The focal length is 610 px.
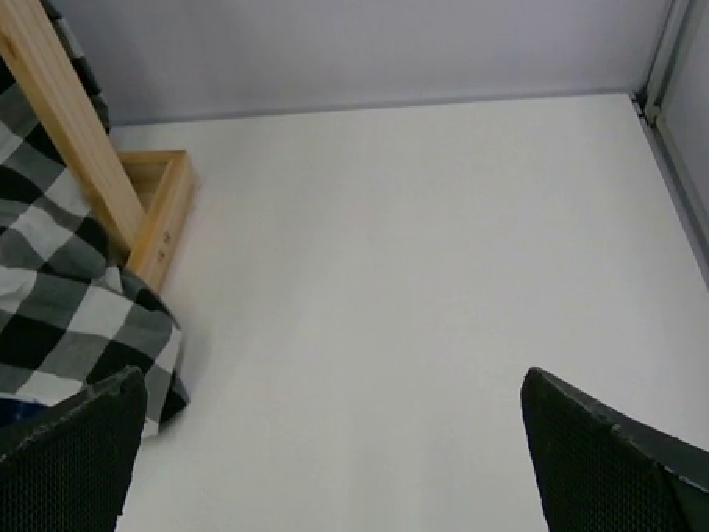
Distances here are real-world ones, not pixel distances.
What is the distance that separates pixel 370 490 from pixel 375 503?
0.01 m

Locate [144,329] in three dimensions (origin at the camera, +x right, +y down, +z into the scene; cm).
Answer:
(-16.3, 5.0, 47.1)

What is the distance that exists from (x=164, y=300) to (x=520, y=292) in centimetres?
33.6

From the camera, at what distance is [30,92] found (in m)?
0.44

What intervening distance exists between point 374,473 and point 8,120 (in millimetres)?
418

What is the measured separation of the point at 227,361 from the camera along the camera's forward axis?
537 millimetres

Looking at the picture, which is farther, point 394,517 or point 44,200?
point 44,200

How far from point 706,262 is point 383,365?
0.32 m

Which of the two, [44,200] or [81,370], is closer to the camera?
[81,370]

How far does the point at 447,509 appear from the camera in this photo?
1.428 ft

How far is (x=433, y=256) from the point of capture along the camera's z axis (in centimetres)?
59.3

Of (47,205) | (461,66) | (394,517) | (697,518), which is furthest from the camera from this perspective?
(461,66)

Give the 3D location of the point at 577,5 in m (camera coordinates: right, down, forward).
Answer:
(0.245, -0.286, 0.685)

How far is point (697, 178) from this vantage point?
0.64 meters

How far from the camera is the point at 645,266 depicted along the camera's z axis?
1.839ft

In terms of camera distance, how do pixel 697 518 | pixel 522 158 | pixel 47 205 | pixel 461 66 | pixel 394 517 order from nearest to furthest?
pixel 697 518 < pixel 394 517 < pixel 47 205 < pixel 522 158 < pixel 461 66

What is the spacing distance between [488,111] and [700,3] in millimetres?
233

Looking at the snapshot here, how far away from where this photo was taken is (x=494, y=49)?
2.389 ft

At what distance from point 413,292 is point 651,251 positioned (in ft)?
0.74

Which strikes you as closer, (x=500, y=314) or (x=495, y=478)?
(x=495, y=478)

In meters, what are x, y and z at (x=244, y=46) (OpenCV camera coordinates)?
(-0.130, -0.260, 0.732)

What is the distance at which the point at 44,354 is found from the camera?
43.7cm

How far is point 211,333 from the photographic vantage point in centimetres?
55.9
